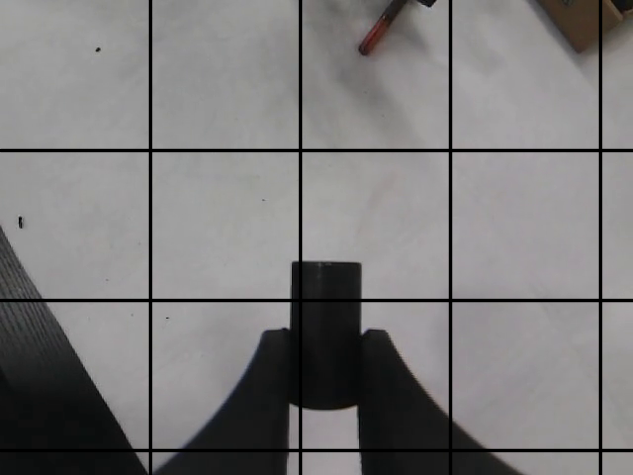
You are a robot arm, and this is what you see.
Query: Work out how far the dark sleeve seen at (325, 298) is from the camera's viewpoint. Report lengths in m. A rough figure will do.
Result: Depth: 0.11 m.
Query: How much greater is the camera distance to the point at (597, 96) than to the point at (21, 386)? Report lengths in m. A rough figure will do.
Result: by 0.09 m
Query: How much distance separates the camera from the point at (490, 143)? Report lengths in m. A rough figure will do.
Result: 0.39 m or so.
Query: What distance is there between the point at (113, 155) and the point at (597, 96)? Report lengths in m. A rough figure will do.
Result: My estimate is 0.38 m.
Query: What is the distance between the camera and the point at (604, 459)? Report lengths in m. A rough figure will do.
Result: About 0.37 m from the camera.
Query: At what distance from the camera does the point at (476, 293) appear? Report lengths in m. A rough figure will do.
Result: 0.37 m, roughly.
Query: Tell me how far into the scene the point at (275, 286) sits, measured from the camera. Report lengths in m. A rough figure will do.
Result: Its depth is about 0.35 m.
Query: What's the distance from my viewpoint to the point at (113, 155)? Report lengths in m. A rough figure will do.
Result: It's 0.35 m away.
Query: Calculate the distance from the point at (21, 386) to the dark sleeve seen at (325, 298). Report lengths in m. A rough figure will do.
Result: It comes to 0.30 m.
